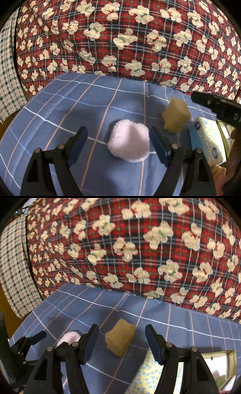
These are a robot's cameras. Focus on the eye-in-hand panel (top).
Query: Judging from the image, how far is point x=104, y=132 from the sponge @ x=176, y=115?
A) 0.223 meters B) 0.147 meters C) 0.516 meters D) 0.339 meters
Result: B
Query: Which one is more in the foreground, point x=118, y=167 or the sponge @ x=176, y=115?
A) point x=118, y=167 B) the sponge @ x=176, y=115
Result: A
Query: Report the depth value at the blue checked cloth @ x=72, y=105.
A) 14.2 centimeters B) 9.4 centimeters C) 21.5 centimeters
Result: C
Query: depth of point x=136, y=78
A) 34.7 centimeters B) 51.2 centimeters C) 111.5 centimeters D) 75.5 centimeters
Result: A
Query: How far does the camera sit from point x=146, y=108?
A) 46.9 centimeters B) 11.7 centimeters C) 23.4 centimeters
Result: C
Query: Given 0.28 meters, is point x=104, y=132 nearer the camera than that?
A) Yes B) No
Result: A
